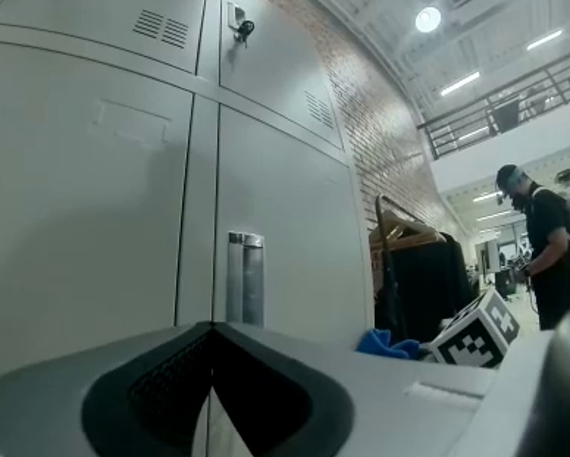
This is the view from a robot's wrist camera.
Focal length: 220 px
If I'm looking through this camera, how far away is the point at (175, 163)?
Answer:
About 169 mm.
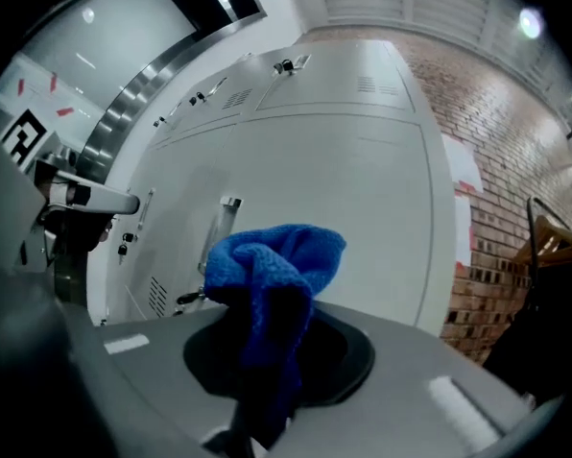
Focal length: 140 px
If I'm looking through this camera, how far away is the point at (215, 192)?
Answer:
About 194 mm.
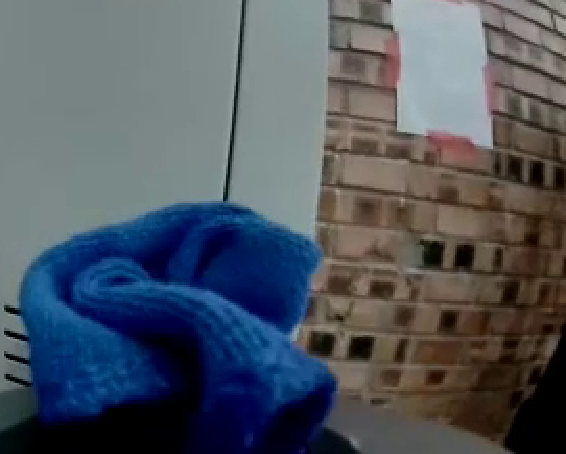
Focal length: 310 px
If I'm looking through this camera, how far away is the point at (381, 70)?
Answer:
About 561 mm.
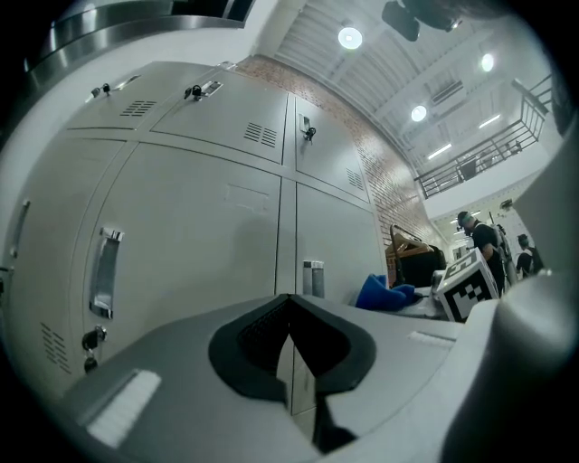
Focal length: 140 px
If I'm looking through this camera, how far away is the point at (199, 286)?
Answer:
About 135 mm.
